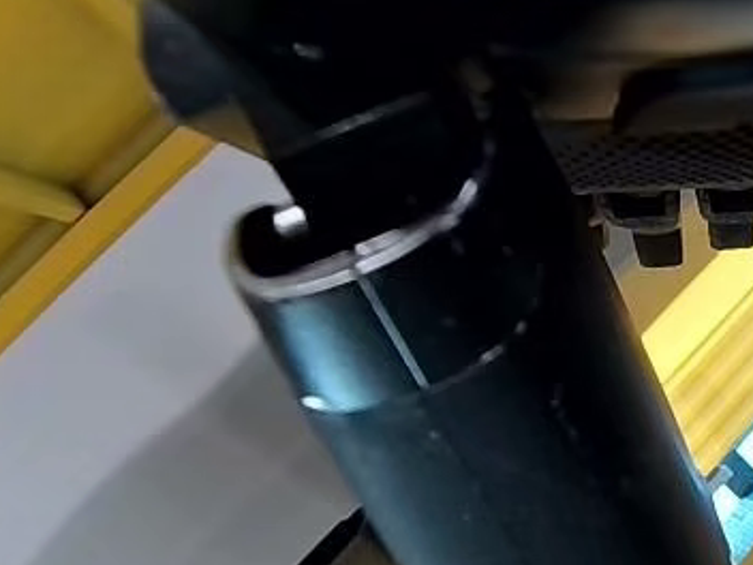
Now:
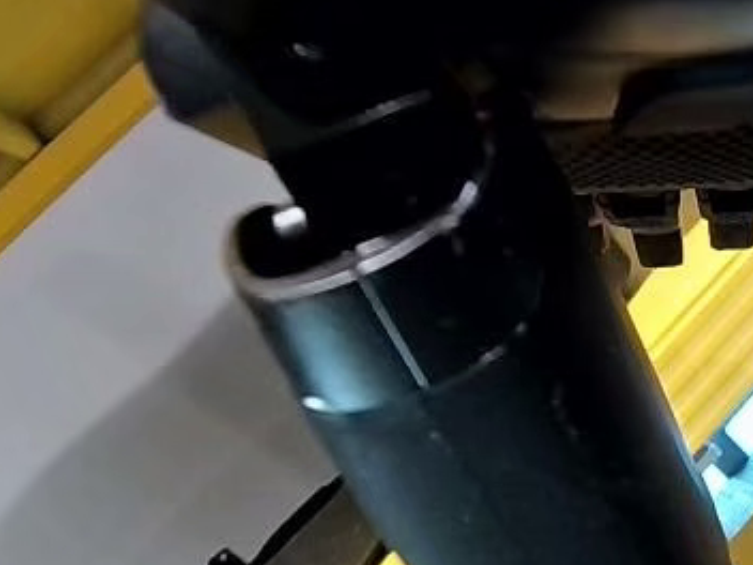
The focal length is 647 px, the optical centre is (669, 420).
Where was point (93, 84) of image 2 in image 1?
[132, 150]
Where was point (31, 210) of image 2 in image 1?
[77, 268]
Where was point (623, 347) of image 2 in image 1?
on the gripper
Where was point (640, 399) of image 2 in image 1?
on the gripper
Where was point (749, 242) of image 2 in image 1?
on the gripper
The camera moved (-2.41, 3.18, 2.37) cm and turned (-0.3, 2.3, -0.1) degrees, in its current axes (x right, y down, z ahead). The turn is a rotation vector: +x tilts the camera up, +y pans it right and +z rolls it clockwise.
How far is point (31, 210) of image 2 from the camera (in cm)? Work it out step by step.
Same point in image 1: (77, 268)
Lens distortion: small
Corrected for the turn = (77, 268) rotated by (0.3, -2.3, 0.1) degrees = (27, 257)
Shift in y = 257 - 210 = 47 px
Pixels from centre = 257 - 420 = -163 px
Depth = (focal length · move down - pixels from centre · move ahead) / shift = (647 · 3.18 - (-163) · 2.37) / 47 = (2057.46 - (-386.31)) / 47 = 2443.77 / 47 = 52.0 cm
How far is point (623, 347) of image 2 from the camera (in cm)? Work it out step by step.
Same point in image 1: it moves with the camera, so can't triangulate
Estimated depth ≈ 6.0 cm
